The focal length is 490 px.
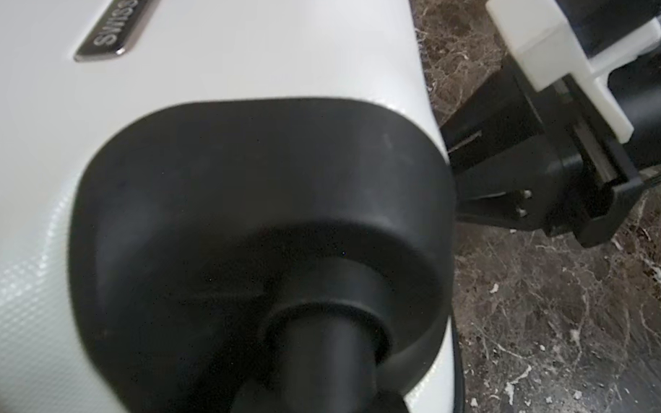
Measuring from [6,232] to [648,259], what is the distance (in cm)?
43.7

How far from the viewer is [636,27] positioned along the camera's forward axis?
17.5cm

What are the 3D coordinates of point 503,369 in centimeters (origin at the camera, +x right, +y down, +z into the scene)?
(11.7, 10.4, 33.6)

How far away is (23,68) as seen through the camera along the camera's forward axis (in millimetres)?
126

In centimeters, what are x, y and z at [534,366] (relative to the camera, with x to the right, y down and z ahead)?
(13.8, 10.2, 33.8)

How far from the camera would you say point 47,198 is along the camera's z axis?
3.61 inches

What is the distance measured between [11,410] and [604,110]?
0.723 ft

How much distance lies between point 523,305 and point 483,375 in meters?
0.064

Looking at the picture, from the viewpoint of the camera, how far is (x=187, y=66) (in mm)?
116

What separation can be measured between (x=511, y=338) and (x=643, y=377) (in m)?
0.086

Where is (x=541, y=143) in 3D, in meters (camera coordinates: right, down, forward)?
(0.097, -0.027, 0.228)

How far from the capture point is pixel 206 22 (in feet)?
0.421

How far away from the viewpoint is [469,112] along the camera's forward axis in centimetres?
25.6

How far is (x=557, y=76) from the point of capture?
0.613ft

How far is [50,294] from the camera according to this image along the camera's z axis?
0.084 m

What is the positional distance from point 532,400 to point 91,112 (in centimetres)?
31.7

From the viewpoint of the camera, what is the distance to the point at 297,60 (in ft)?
0.364
